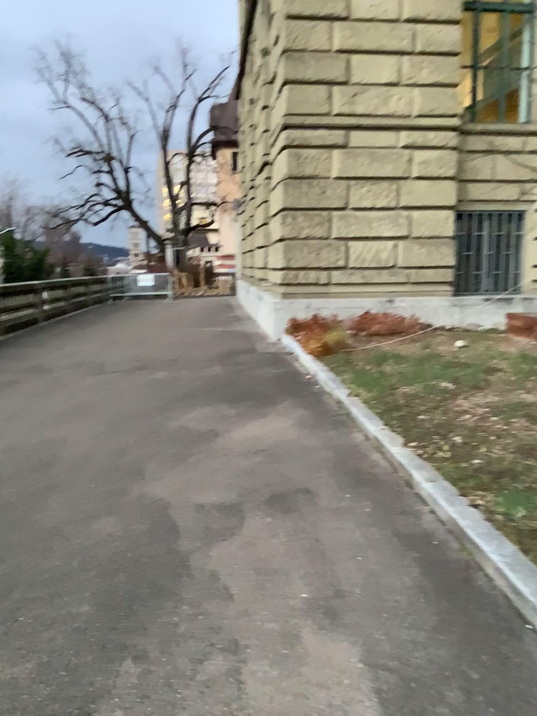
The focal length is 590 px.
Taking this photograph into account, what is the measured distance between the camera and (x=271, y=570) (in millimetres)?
2721

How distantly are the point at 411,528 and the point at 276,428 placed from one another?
1850 millimetres

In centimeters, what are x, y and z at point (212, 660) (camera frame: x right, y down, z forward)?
(-20, 113, 215)

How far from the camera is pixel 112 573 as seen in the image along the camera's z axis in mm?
2709

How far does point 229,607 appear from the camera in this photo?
2453mm

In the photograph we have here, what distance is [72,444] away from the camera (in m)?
4.51

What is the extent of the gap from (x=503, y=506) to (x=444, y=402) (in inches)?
74.1

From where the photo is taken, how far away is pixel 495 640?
2.23 meters

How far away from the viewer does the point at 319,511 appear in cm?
332

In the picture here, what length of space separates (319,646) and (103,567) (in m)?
1.10

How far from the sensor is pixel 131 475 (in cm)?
389

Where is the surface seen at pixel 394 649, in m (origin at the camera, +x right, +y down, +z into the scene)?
(0.47, 1.10, 2.19)

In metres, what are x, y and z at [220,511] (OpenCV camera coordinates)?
(-0.26, 0.91, 3.34)

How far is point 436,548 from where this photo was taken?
2.92 metres

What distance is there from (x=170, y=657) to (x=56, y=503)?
1599mm

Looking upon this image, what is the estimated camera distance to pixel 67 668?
6.93 feet
